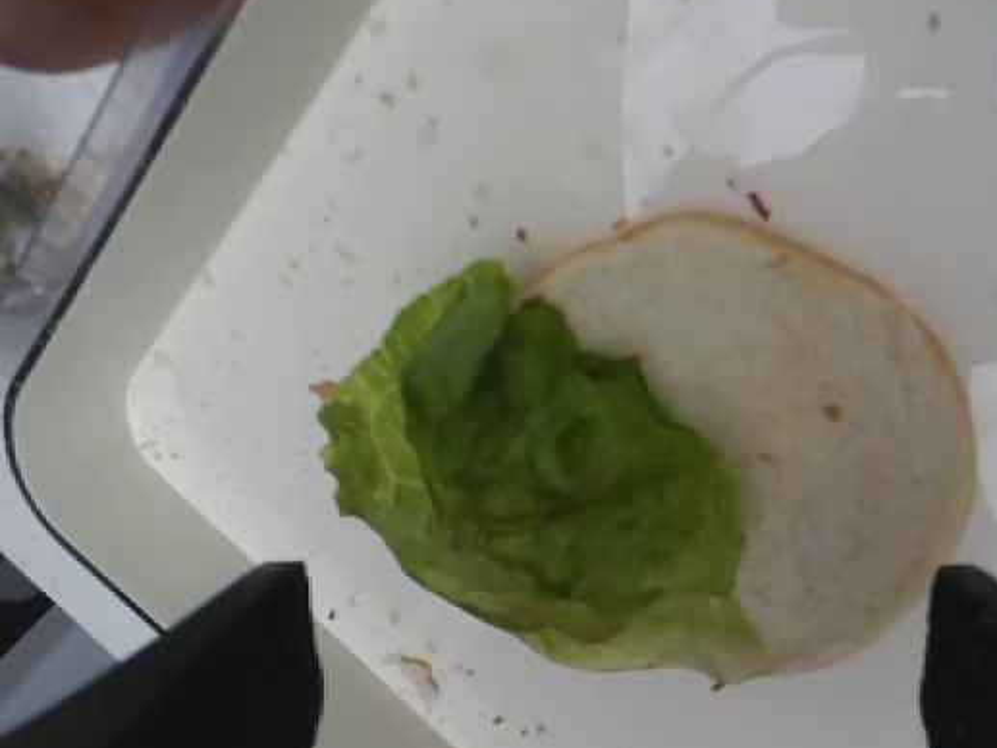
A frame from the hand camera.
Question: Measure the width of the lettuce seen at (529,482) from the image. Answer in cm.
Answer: 5.0 cm.

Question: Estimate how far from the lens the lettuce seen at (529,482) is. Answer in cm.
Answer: 16.0 cm.

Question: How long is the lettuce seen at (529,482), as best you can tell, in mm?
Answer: 91 mm.

